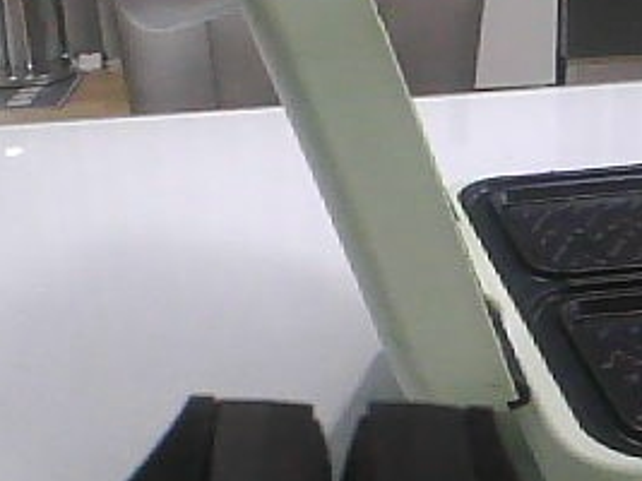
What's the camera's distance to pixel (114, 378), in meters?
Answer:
0.550
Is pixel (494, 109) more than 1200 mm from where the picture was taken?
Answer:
no
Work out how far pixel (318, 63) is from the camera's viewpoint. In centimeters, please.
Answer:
29.2
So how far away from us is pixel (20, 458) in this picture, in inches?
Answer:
19.5
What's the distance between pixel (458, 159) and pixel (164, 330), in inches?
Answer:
11.1
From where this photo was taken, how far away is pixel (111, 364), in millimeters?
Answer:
563
